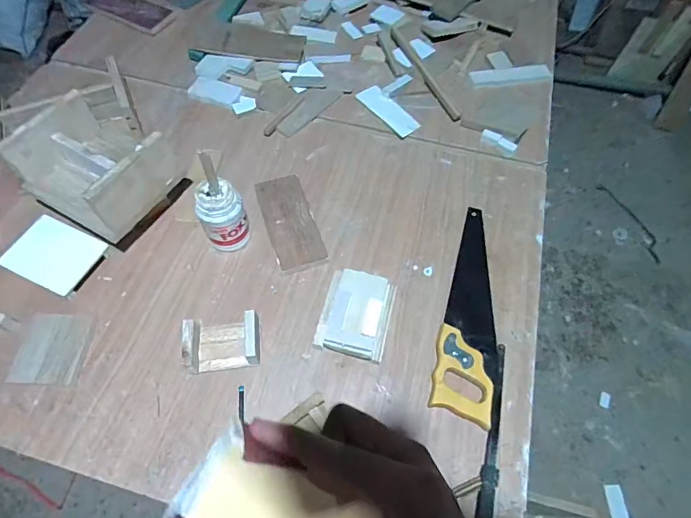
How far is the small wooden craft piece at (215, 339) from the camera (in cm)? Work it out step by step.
Edges: (181, 341), (260, 341)
True span ≈ 12.8 cm
Span in the image = 260 - 181 = 79 px
Focal length ≈ 430 px
Depth = focal length * true span / span in the image = 430 * 12.8 / 79 = 69.7 cm
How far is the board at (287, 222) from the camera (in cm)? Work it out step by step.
Edges: (272, 179), (304, 266)
True span ≈ 17.8 cm
Span in the image = sqrt((304 - 272)^2 + (266 - 179)^2) = 93 px
Depth = focal length * true span / span in the image = 430 * 17.8 / 93 = 82.3 cm
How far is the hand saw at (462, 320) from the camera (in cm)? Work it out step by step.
Edges: (481, 210), (453, 411)
True span ≈ 35.7 cm
Span in the image = sqrt((481 - 453)^2 + (411 - 210)^2) = 203 px
Depth = focal length * true span / span in the image = 430 * 35.7 / 203 = 75.6 cm
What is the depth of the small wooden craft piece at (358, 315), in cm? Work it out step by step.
Edges: (366, 272), (343, 353)
True span ≈ 14.3 cm
Span in the image = sqrt((366 - 343)^2 + (353 - 272)^2) = 84 px
Depth = focal length * true span / span in the image = 430 * 14.3 / 84 = 73.2 cm
